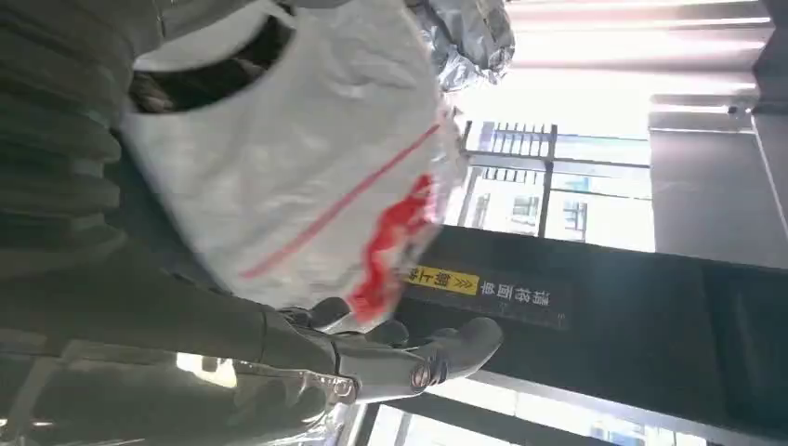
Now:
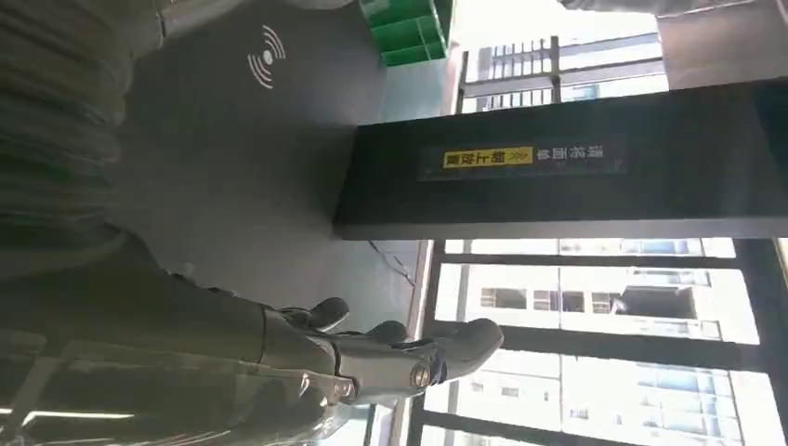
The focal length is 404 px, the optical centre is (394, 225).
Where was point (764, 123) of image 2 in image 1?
[710, 311]
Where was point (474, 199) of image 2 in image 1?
[408, 321]
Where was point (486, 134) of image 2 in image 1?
[438, 251]
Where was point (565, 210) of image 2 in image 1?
[497, 359]
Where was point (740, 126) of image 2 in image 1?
[686, 309]
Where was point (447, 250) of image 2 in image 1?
hidden
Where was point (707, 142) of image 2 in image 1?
[652, 318]
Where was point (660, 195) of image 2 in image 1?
[596, 367]
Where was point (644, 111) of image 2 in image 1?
[597, 266]
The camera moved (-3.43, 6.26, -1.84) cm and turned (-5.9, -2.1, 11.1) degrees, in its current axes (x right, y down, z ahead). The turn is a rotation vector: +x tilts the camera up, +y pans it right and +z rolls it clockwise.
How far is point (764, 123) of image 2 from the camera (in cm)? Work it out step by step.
Same point in image 1: (710, 311)
Lens distortion: small
Without the rotation = (710, 311) rotated by (5.9, 2.1, -11.1) degrees = (739, 206)
Parallax in y = 206 - 123 = 83 px
Pixels from centre = 206 - 225 = -19 px
Depth = (focal length * move down - pixels from centre * move ahead) / parallax = (404 * 6.26 - (-19) * (-1.84)) / 83 = (2529.04 - 34.96) / 83 = 2494.08 / 83 = 30.0 cm
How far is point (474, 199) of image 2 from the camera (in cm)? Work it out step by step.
Same point in image 1: (408, 321)
Lens distortion: small
Without the rotation = (408, 321) rotated by (5.9, 2.1, -11.1) degrees = (436, 273)
Parallax in y = 273 - 199 = 74 px
Pixels from centre = 273 - 225 = 48 px
Depth = (focal length * move down - pixels from centre * move ahead) / parallax = (404 * 6.26 - 48 * (-1.84)) / 74 = (2529.04 - (-88.32)) / 74 = 2617.36 / 74 = 35.4 cm
